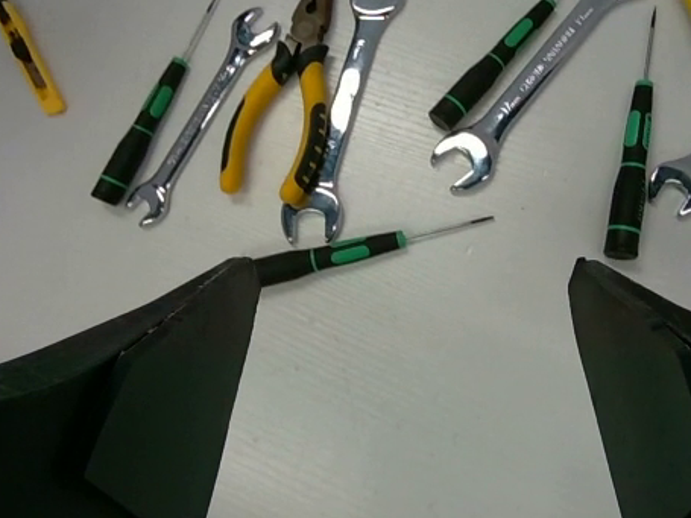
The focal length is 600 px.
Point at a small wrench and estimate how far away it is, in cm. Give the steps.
Pixel: (202, 116)
Opposite edges: (145, 202), (254, 32)
Apparent span = √((254 - 145)² + (202 - 32)²) = 202 px
Physical span ≈ 12.1 cm
Depth = focal length × physical span / apparent span = 600 × 12.1 / 202 = 35.9 cm
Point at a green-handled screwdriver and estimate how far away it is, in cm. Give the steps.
Pixel: (143, 128)
Opposite edges: (104, 201), (216, 0)
Apparent span = √((216 - 104)² + (201 - 0)²) = 230 px
Physical span ≈ 14.3 cm
Depth = focal length × physical span / apparent span = 600 × 14.3 / 230 = 37.3 cm
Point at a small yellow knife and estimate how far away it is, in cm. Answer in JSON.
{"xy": [26, 52], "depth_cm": 38.3}
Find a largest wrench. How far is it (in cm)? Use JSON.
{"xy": [542, 70], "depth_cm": 33.4}
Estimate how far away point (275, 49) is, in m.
0.36
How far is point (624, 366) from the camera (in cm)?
10.9
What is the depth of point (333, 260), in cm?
31.8
